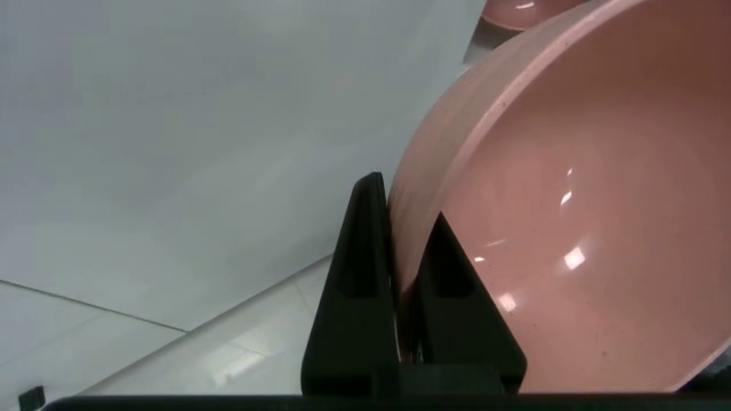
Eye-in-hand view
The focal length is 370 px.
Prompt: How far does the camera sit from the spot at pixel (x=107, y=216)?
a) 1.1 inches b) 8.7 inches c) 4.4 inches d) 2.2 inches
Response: b

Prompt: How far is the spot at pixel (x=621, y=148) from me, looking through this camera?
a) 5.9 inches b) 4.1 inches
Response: a

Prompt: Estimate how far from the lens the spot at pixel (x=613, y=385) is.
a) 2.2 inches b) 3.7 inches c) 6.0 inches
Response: c

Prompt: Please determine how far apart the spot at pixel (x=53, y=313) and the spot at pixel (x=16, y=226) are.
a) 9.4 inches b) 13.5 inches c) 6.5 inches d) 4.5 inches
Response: d

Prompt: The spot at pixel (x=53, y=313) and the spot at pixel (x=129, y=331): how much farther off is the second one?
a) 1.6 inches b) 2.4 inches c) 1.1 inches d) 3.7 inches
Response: d

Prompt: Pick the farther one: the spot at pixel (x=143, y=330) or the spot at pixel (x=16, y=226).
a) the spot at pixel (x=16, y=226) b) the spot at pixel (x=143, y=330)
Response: b

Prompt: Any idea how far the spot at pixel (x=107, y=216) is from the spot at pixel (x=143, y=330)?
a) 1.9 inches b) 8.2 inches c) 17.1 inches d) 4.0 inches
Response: b

